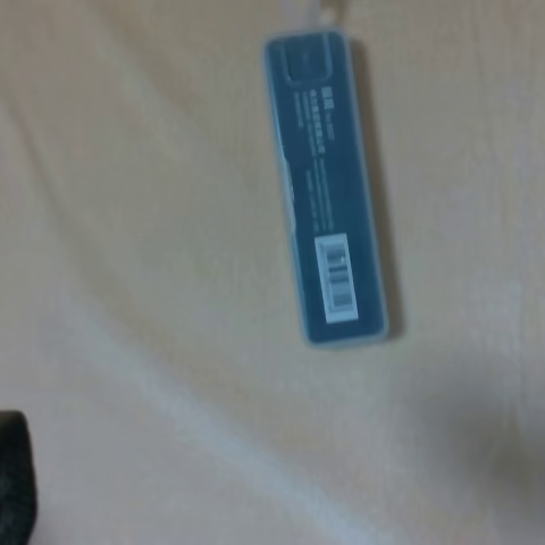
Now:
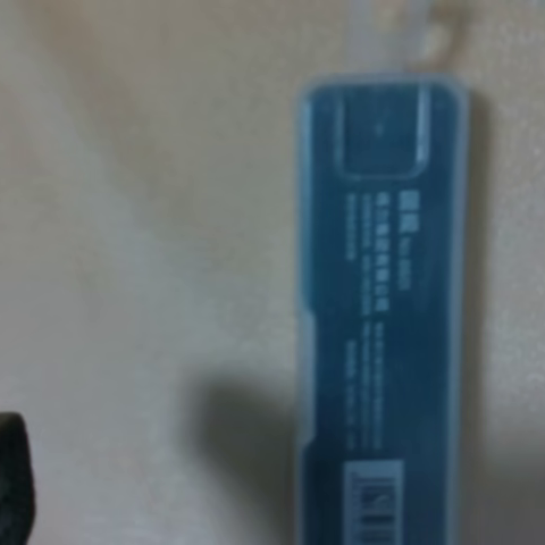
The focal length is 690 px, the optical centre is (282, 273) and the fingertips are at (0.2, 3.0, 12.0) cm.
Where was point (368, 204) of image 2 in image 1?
[305, 96]
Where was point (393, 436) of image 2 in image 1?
[338, 221]
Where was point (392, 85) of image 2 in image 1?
[308, 35]
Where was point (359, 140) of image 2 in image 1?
[295, 63]
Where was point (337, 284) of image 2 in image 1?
[296, 141]
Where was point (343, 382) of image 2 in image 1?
[307, 194]
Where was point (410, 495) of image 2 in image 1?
[352, 252]
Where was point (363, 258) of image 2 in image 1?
[308, 125]
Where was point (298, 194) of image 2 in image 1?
[268, 98]
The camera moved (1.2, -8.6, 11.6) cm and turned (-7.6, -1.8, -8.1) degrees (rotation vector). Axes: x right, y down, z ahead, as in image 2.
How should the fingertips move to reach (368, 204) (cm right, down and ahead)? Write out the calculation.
Same point in image 1: (305, 96)
Lens distortion: small
Corrected for the turn = (305, 96) rotated by (7.6, 1.8, 8.1) degrees = (361, 1)
Disparity in y = 1 - 204 = -203 px
Pixels from centre = 1 - 273 = -272 px
Depth = (focal length · move down - pixels from centre · move ahead) / disparity = (690 · (-8.6) - (-272) · 11.6) / (-203) = (-5934 - (-3155.2)) / (-203) = -2778.8 / (-203) = 13.7 cm
Right of the camera = (x - centre x) · depth / focal length = (368 - 282) · 13.7 / 690 = 1.7 cm
Down from the camera = (y - centre y) · depth / focal length = (204 - 273) · 13.7 / 690 = -1.4 cm
Offset = (right, down, depth) - fingertips = (1.7, -1.4, 13.7) - (0.2, 3.0, 12.0) = (1.5, -4.4, 1.7) cm
Between the fingers? no
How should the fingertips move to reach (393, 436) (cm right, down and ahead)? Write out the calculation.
Same point in image 1: (338, 221)
Lens distortion: small
Corrected for the turn = (338, 221) rotated by (7.6, 1.8, 8.1) degrees = (375, 138)
Disparity in y = 138 - 436 = -298 px
Pixels from centre = 138 - 273 = -135 px
Depth = (focal length · move down - pixels from centre · move ahead) / disparity = (690 · (-8.6) - (-135) · 11.6) / (-298) = (-5934 - (-1566)) / (-298) = -4368 / (-298) = 14.7 cm
Right of the camera = (x - centre x) · depth / focal length = (393 - 282) · 14.7 / 690 = 2.4 cm
Down from the camera = (y - centre y) · depth / focal length = (436 - 273) · 14.7 / 690 = 3.5 cm
Offset = (right, down, depth) - fingertips = (2.4, 3.5, 14.7) - (0.2, 3.0, 12.0) = (2.2, 0.5, 2.7) cm
Between the fingers? no
